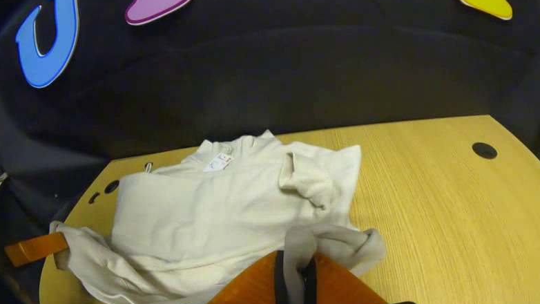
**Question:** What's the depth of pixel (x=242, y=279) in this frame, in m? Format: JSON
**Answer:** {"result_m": 0.099}

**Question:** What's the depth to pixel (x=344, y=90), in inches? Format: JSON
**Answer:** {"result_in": 14.4}

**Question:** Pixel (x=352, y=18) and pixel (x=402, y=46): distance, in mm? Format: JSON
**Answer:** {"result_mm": 101}

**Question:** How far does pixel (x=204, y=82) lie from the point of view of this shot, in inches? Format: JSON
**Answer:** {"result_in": 14.2}

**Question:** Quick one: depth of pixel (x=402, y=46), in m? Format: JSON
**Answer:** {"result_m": 0.274}

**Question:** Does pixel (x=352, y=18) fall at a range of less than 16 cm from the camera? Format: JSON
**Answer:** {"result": false}

